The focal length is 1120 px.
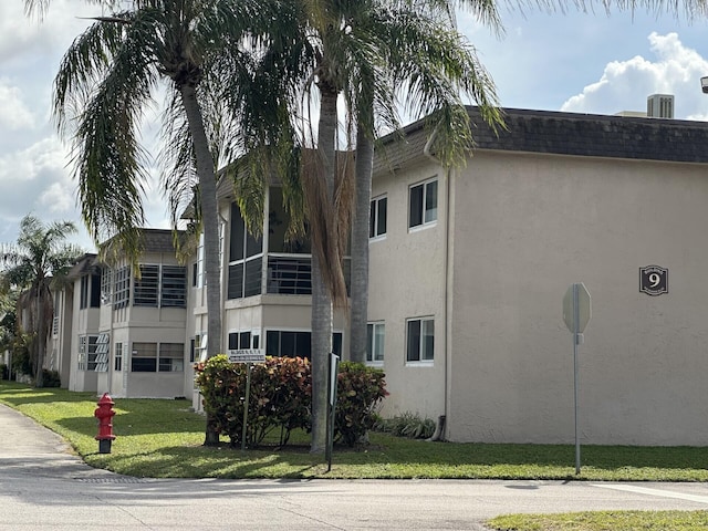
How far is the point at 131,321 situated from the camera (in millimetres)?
39625

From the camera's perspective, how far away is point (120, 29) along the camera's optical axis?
17844 millimetres

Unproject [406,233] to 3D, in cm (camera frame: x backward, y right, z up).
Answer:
(-2327, 109, 65)

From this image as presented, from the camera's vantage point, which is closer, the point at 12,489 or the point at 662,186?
the point at 12,489

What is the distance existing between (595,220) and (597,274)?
1.04 m

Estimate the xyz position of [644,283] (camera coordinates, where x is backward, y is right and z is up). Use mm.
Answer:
(-21531, 5566, -350)

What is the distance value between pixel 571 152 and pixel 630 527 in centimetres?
1189

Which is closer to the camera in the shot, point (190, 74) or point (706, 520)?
point (706, 520)

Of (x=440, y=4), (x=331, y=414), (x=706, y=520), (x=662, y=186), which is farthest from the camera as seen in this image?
(x=662, y=186)

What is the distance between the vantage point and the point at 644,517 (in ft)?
35.1

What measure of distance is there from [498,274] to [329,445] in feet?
22.0

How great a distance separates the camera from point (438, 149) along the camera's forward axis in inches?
709

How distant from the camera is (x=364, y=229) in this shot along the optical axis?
19656mm

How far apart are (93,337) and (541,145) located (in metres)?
30.1

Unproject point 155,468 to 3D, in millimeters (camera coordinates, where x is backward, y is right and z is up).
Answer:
(-15539, -2747, -2808)

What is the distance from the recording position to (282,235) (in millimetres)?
27094

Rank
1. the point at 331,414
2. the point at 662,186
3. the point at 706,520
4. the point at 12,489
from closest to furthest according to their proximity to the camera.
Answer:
the point at 706,520 < the point at 12,489 < the point at 331,414 < the point at 662,186

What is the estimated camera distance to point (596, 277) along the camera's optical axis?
21.3m

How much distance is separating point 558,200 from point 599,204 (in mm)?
826

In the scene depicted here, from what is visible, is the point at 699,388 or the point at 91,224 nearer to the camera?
the point at 91,224

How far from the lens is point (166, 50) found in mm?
17781

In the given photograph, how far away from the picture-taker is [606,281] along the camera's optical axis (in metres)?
21.4

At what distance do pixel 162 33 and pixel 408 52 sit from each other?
389cm
